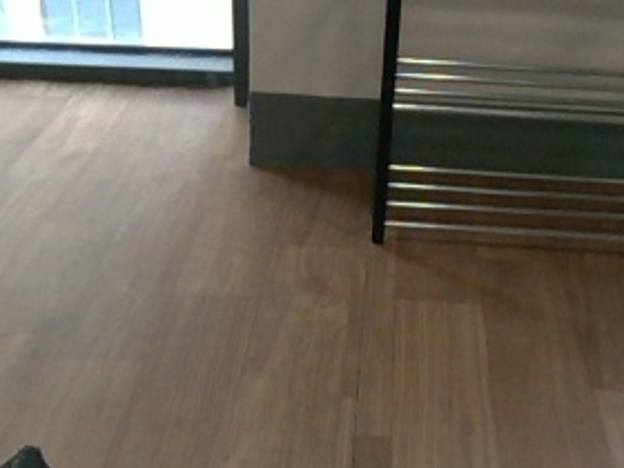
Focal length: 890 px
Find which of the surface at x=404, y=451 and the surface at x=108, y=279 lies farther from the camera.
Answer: The surface at x=108, y=279.
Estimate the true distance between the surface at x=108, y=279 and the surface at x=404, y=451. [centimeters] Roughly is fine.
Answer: 46 centimeters.
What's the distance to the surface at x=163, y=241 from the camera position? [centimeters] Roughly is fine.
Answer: 119 centimeters.
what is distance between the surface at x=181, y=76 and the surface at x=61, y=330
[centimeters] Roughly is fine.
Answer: 83 centimeters.
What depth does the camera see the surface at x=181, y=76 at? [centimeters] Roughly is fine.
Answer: 173 centimeters.
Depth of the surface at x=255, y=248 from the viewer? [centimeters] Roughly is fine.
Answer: 117 centimeters.
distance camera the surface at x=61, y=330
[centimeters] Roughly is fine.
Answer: 100 centimeters.
